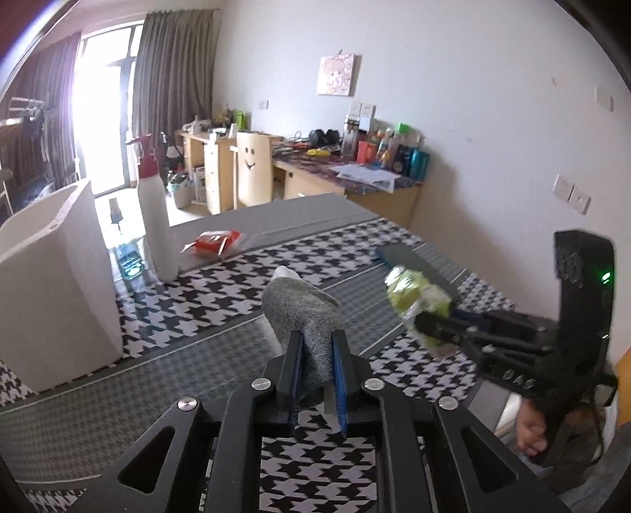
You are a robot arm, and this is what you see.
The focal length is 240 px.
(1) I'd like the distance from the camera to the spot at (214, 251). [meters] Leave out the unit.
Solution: 0.345
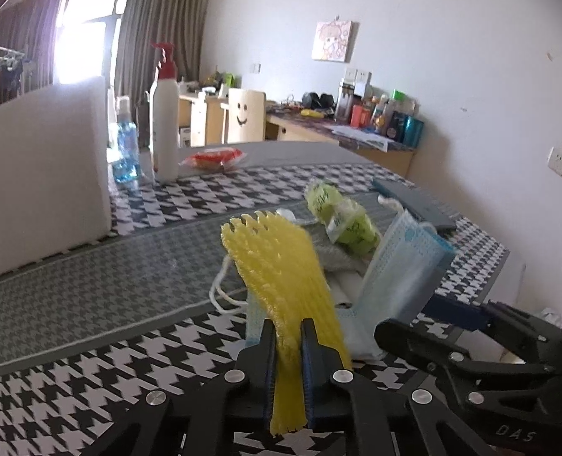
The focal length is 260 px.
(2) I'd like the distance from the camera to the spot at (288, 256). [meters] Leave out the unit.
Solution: 0.127
